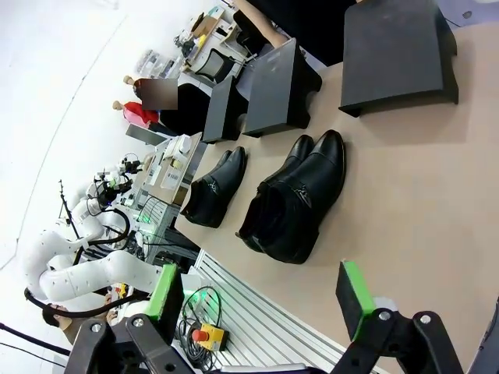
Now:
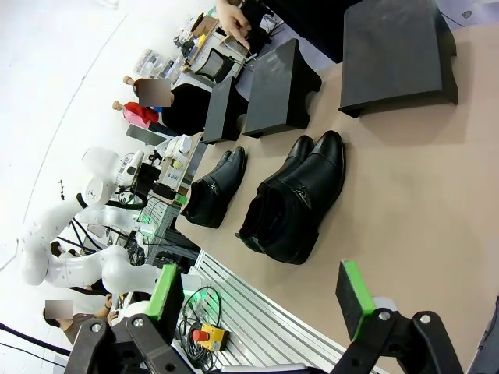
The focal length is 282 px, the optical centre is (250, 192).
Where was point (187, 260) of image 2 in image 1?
[187, 260]
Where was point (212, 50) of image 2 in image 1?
[212, 50]
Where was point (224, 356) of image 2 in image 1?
[223, 356]
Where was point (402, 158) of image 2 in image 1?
[403, 157]
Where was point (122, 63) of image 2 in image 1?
[122, 63]
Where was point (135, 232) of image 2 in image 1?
[135, 232]
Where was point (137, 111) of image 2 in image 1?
[137, 111]
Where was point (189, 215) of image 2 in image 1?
[188, 215]
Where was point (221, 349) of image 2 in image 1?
[220, 349]
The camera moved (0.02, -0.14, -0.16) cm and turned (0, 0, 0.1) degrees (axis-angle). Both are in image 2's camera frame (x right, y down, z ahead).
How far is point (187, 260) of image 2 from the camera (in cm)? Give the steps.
In image 1: (187, 260)
Lens distortion: small
Without the rotation = (187, 260) rotated by (0, 0, -0.1) degrees = (187, 260)
Shift in x = 187 − 187 = 0 px, too small to triangulate
Depth by eye ≈ 222.7 cm
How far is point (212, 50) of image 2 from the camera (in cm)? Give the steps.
In image 1: (212, 50)
Lens distortion: too large to triangulate
Depth by eye ≈ 406.0 cm
